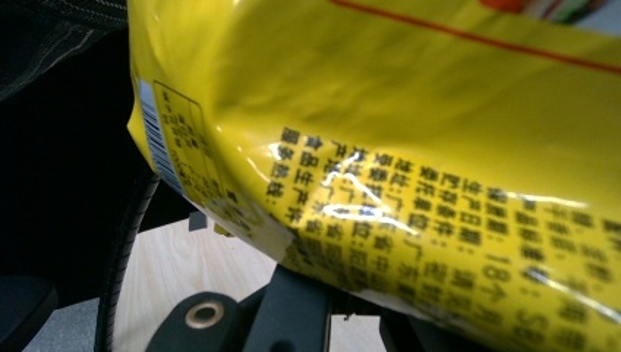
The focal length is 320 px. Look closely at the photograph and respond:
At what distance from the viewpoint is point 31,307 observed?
243 mm

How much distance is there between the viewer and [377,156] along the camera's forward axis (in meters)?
0.060

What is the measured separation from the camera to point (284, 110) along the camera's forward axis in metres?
0.063

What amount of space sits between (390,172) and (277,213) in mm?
22

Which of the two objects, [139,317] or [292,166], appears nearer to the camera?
[292,166]

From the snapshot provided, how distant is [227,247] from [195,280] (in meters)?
0.053

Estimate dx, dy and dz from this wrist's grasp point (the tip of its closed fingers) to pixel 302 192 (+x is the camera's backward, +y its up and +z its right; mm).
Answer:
(52, 3, -10)

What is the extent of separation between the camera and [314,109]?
0.202 ft

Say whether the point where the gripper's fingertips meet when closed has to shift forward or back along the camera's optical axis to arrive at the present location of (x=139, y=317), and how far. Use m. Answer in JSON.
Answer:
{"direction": "forward", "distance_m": 0.148}

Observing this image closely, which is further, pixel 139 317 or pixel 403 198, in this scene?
pixel 139 317

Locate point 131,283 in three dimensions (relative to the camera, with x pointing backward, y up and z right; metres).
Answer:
(-0.302, -0.103, -0.171)

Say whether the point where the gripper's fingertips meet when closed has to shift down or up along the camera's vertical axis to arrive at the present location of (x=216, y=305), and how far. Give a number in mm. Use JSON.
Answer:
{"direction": "down", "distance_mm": 22}

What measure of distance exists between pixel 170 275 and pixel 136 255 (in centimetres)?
6.4

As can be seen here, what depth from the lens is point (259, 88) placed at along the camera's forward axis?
6.2cm

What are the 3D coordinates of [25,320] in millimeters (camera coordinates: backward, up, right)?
(-233, -106, -209)

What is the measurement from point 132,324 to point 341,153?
27.3 centimetres

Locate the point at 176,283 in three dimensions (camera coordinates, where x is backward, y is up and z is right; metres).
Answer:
(-0.295, -0.101, -0.124)

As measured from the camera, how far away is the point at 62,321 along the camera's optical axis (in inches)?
44.47

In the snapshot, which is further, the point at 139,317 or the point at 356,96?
the point at 139,317

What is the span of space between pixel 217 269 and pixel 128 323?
3.26 inches

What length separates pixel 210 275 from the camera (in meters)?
0.301

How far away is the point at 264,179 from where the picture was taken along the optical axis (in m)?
0.062

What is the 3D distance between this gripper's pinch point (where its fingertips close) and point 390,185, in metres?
0.055

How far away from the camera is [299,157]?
0.201ft

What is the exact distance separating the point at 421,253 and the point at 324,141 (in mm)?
27
